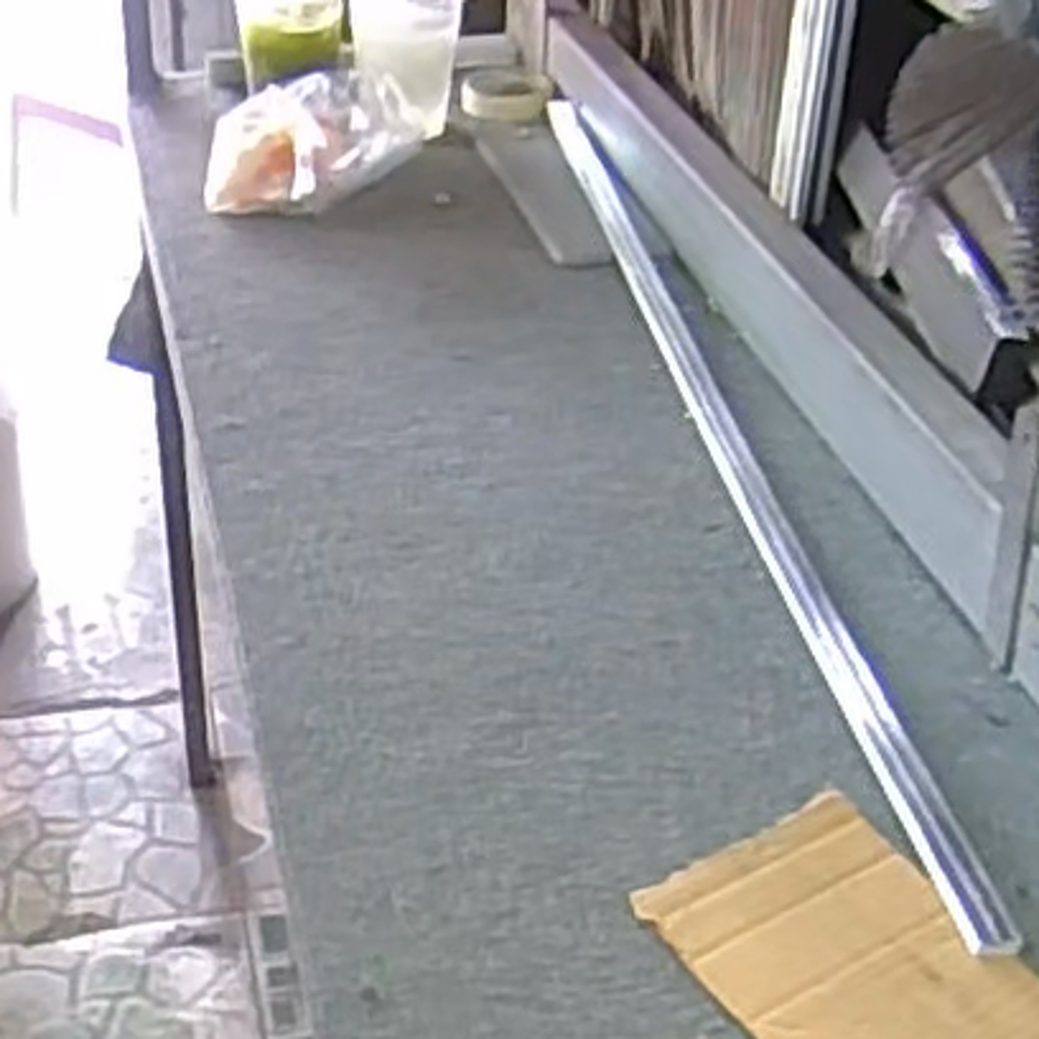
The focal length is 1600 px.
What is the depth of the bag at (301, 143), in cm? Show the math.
Edge pixels: (204, 204), (403, 99)
Actual size ≈ 20.1 cm
Apparent size = √((403 - 204)² + (204 - 99)²) = 225 px
Distance from the camera = focal length × actual size / apparent size = 1600 × 20.1 / 225 = 142.9 cm
